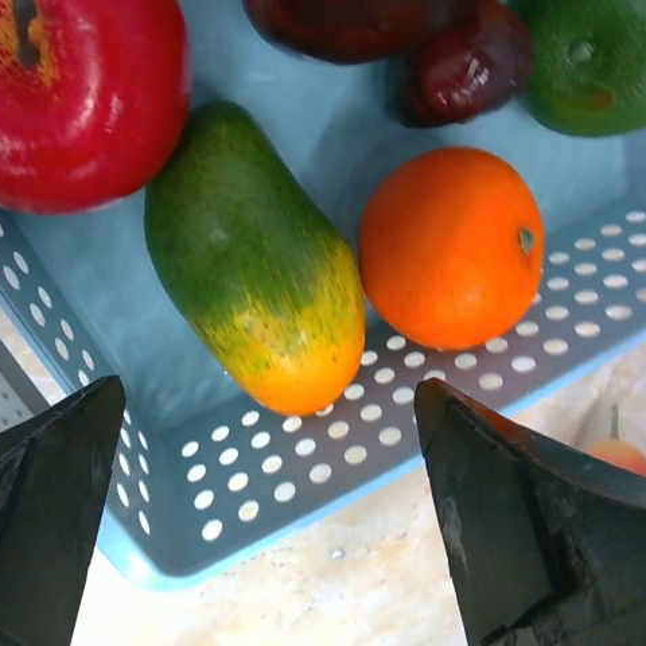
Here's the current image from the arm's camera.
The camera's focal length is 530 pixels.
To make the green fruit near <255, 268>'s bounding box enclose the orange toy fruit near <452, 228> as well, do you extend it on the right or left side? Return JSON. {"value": "right"}
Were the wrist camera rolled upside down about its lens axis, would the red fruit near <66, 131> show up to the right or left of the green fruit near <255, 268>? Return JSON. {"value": "right"}
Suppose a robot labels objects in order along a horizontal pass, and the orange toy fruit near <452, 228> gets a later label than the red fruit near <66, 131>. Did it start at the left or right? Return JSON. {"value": "left"}
